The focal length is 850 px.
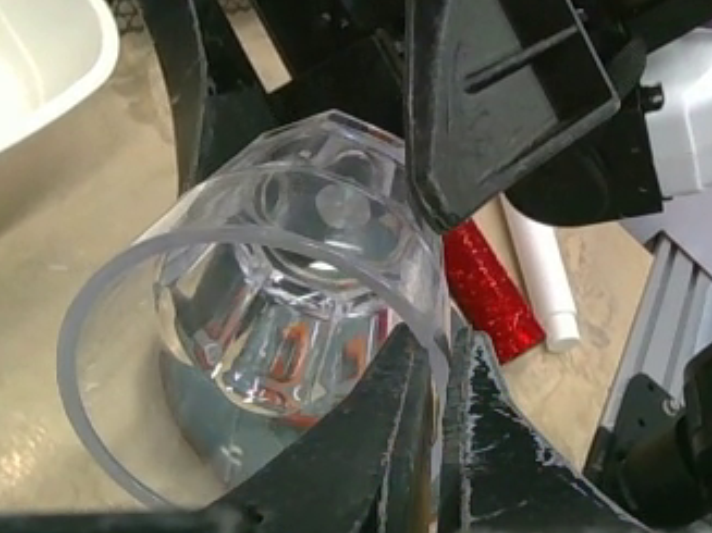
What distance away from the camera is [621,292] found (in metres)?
0.709

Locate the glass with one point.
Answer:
(268, 288)

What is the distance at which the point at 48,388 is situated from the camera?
42.7 centimetres

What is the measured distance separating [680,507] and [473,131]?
0.118 meters

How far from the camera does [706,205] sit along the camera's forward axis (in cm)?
75.7

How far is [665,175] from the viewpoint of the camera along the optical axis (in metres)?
0.332

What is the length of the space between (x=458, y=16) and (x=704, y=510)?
414mm

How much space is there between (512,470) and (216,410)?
91 millimetres

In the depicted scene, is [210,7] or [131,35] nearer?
[210,7]

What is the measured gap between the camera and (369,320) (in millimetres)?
169

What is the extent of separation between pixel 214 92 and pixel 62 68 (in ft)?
0.910

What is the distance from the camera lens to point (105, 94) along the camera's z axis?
54.2 cm

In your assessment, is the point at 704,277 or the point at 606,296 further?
the point at 704,277

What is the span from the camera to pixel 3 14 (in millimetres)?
497

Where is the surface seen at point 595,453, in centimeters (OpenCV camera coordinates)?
(2.5, 2.0, 8.8)

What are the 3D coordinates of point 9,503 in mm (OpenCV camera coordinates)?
(-145, 100, 392)

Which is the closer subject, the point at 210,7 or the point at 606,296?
the point at 210,7

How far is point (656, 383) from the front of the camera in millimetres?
662
